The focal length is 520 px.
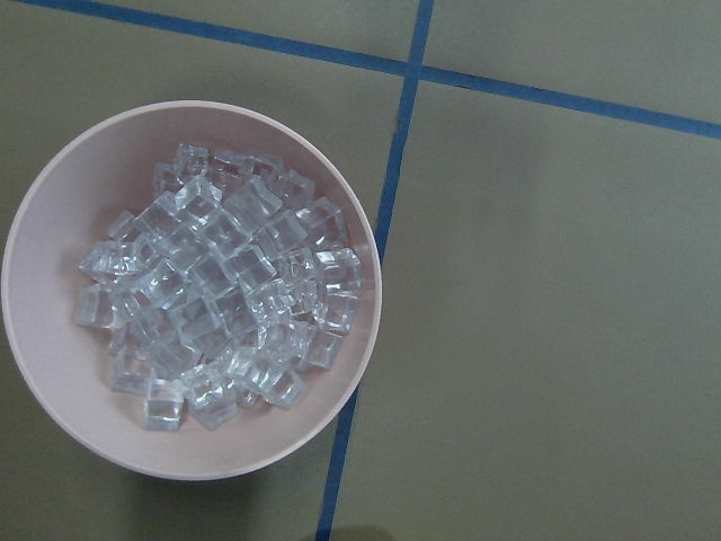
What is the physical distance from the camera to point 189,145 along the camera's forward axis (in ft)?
1.044

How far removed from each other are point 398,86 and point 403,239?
10.9 centimetres

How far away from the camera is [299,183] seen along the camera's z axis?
31.9 centimetres

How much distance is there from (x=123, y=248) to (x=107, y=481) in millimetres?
179

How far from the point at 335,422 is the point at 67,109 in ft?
0.960

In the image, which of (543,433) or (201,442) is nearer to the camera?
(201,442)

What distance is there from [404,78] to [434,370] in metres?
0.209

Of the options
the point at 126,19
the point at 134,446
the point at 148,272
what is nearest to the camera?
the point at 134,446

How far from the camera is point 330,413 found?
27.9 centimetres

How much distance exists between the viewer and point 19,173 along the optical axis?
36.9 cm

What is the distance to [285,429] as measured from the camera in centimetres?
30.1

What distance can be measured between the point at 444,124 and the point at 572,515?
0.298m

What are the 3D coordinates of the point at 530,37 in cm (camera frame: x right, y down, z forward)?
(11.9, -16.4, 36.9)

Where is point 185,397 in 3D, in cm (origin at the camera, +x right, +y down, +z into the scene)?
(-10.8, 7.8, 31.8)

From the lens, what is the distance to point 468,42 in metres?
0.368

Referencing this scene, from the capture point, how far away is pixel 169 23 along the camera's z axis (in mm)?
367

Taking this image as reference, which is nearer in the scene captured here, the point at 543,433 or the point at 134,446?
the point at 134,446

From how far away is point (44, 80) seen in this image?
367mm

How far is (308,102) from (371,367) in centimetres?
19.5

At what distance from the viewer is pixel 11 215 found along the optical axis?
36.9 centimetres

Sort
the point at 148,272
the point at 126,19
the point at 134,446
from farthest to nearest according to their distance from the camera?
1. the point at 126,19
2. the point at 148,272
3. the point at 134,446

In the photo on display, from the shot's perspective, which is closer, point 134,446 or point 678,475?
point 134,446

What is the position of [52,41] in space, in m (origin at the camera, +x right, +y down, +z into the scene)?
(-0.219, -0.161, 0.366)
